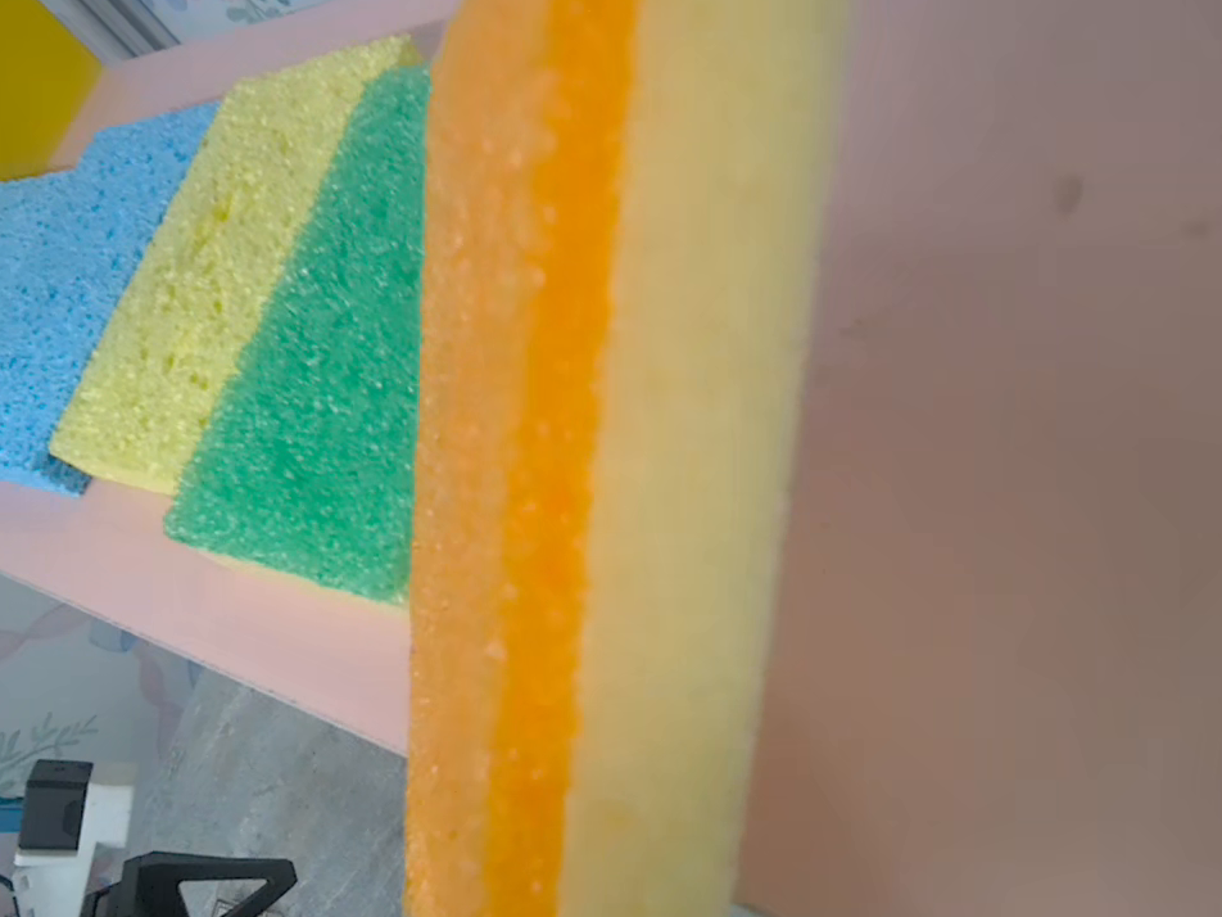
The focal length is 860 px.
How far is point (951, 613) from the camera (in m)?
0.116
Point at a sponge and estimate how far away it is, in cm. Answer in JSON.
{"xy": [163, 362], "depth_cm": 21.9}
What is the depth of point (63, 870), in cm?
38.1
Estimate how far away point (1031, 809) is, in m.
0.104
